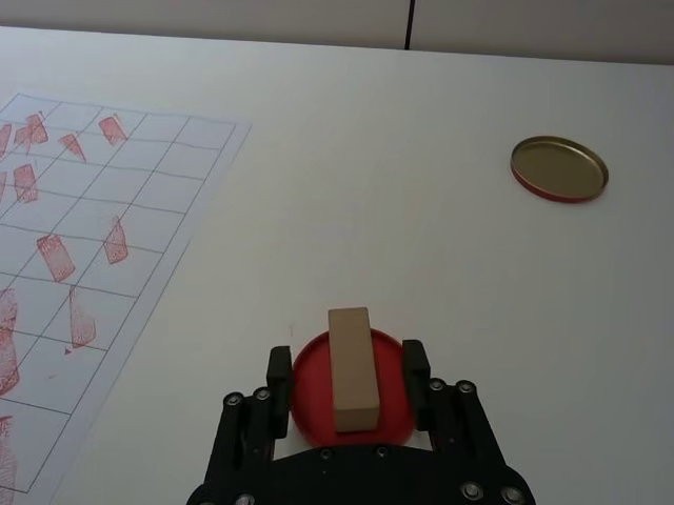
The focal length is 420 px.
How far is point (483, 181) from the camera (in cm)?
29.4
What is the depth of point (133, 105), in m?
0.339
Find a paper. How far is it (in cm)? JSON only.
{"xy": [96, 264], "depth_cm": 24.9}
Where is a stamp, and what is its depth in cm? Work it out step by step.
Pixel: (353, 370)
Opposite edges: (350, 308), (358, 430)
Size in the image = sqrt((358 - 350)**2 + (430 - 308)**2) = 122 px
True size ~ 5.0 cm
Distance = focal length * true size / size in the image = 420 * 5.0 / 122 = 17.2 cm
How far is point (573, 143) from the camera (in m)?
0.306
